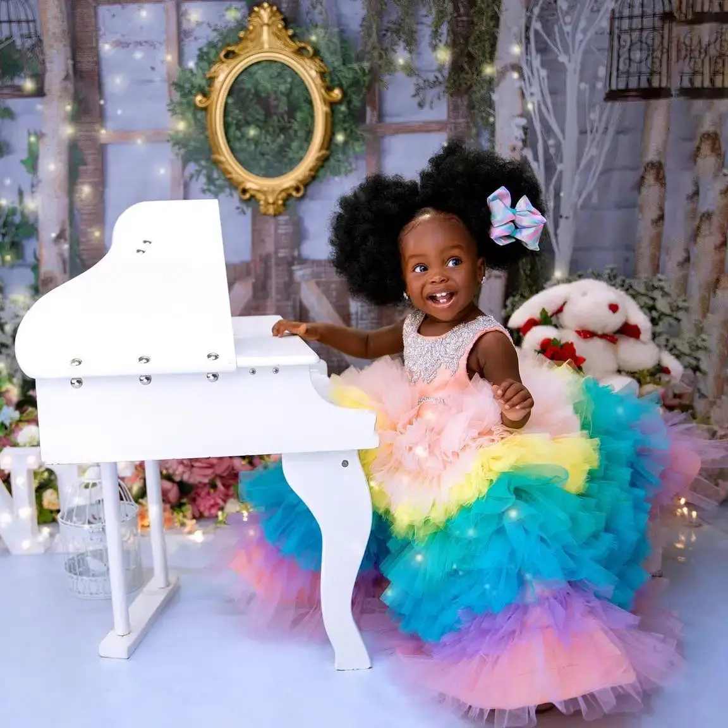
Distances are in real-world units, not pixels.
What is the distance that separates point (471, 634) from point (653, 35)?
2.74m

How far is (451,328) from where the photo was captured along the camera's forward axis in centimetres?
214

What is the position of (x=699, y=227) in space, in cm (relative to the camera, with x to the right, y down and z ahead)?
(152, -62, 332)

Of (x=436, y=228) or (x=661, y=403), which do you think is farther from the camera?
(x=661, y=403)

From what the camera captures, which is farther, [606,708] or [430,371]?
[430,371]

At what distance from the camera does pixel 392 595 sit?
1872mm

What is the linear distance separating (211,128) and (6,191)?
1.02m

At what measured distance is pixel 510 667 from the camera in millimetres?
1660

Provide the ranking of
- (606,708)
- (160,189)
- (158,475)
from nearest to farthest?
(606,708), (158,475), (160,189)

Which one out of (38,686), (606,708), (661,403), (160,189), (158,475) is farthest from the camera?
(160,189)

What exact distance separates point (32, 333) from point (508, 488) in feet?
3.80

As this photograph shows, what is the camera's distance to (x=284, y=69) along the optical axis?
328cm

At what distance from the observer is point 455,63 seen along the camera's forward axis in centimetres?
328

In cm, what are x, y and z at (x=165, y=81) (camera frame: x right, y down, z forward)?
(-90, -129, 335)

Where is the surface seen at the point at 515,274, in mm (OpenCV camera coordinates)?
(705, -415, 3410)

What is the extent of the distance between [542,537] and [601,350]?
4.54 ft

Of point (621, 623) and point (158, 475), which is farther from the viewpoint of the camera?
point (158, 475)

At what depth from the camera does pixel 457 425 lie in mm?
1868

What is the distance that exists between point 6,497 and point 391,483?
68.4 inches

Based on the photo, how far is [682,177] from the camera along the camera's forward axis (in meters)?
3.31

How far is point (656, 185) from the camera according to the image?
3309 mm

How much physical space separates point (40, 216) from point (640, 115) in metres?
2.79

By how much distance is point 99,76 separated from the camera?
11.0 ft
